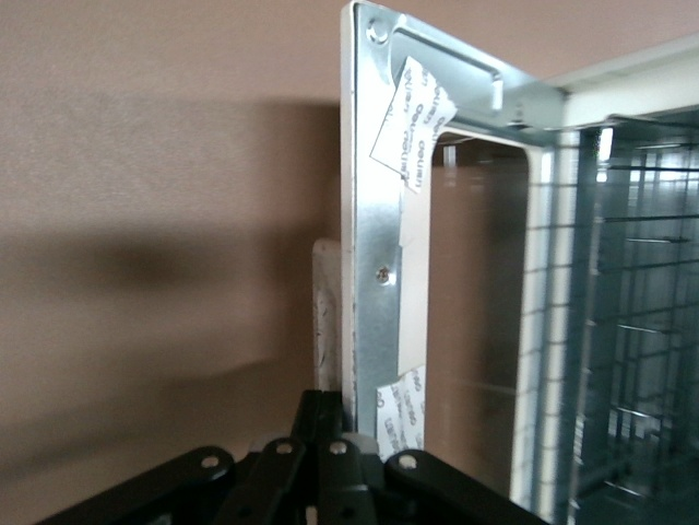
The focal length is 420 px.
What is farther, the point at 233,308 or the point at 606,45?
the point at 606,45

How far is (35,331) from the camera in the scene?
0.169 metres

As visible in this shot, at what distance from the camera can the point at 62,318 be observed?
0.173 meters

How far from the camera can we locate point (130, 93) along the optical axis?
0.573ft

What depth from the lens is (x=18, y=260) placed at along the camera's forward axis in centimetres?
16.4

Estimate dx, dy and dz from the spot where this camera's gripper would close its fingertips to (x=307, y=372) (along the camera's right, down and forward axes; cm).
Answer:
(-1.6, 0.6, 7.2)

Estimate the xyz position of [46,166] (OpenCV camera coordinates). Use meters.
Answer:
(-0.122, -0.038, 0.165)

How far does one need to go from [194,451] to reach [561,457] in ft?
0.805

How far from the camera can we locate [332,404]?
0.135 meters

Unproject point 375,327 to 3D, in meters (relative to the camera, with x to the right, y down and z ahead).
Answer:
(0.007, 0.021, 0.141)

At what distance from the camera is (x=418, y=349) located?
6.17 inches

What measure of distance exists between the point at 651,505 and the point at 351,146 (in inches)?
14.05

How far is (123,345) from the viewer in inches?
7.28

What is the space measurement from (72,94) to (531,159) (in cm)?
21.0

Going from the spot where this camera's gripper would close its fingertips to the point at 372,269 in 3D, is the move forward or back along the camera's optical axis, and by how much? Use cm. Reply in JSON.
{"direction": "back", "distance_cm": 1.8}

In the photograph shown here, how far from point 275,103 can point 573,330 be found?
21.3cm

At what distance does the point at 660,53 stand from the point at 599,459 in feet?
0.837

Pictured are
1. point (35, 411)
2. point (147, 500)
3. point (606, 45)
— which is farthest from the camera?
point (606, 45)

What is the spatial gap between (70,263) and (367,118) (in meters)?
0.136

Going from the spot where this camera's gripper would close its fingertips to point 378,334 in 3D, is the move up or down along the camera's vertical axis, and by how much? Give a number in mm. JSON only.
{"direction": "up", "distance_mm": 29}

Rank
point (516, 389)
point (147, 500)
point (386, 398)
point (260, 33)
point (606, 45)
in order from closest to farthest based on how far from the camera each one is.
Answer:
point (147, 500) < point (386, 398) < point (260, 33) < point (516, 389) < point (606, 45)

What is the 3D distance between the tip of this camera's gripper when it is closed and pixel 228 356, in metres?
0.074

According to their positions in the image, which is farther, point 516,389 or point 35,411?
point 516,389

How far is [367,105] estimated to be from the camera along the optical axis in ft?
0.421

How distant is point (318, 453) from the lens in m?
0.108

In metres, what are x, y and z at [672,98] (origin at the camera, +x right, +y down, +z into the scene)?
(0.137, -0.071, 0.180)
